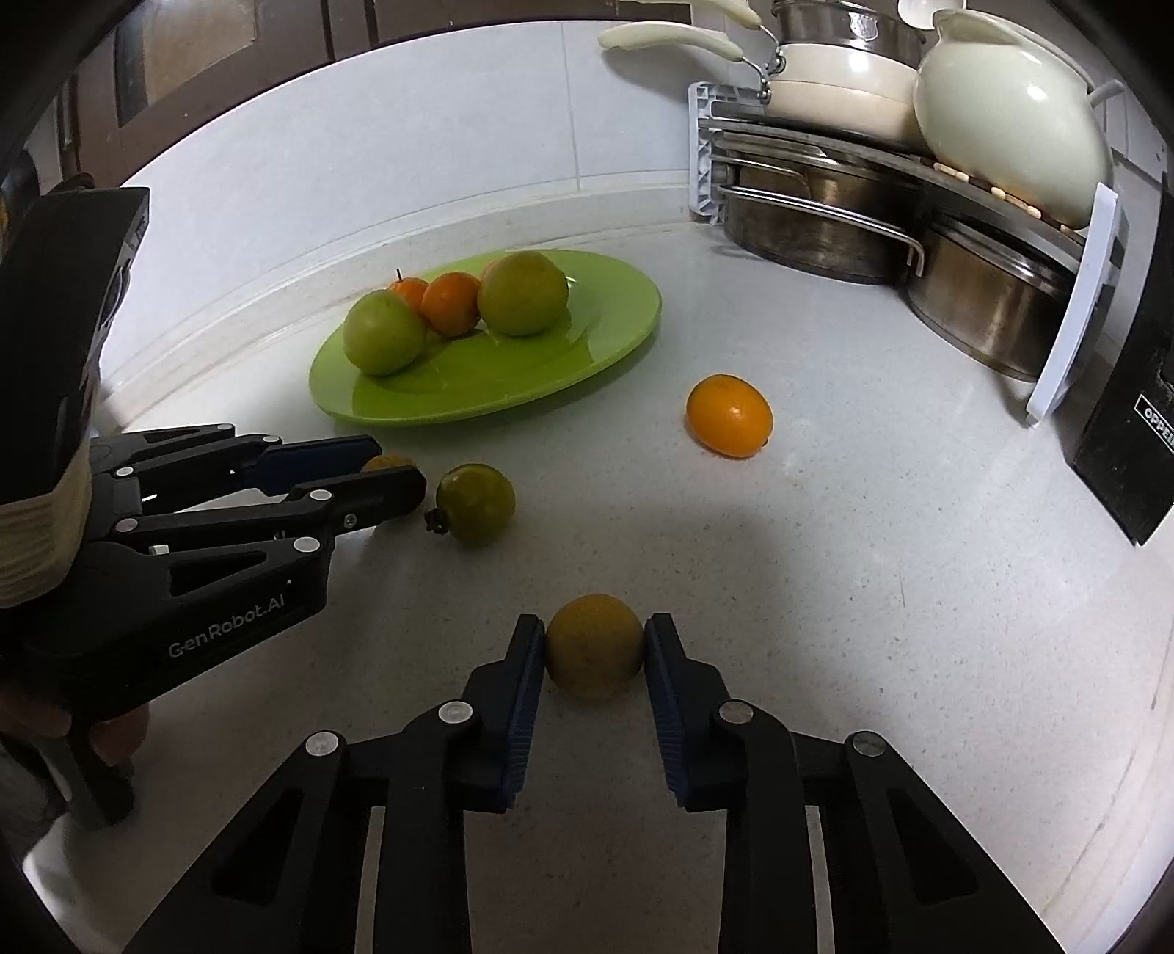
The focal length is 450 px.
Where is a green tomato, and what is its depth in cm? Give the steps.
Position in the image: (475, 494)
Opposite edges: (458, 540), (490, 467)
Span in the image = √((490 − 458)² + (540 − 467)²) = 80 px
True span ≈ 2.7 cm
Distance = focal length × true span ÷ span in the image = 450 × 2.7 ÷ 80 = 15.2 cm
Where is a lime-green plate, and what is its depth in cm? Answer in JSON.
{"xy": [483, 372], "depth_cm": 22.8}
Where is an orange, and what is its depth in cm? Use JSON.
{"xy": [727, 415], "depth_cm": 16.3}
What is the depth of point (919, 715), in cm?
10.2
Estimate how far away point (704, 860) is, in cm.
8.7
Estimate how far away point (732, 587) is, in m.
0.140
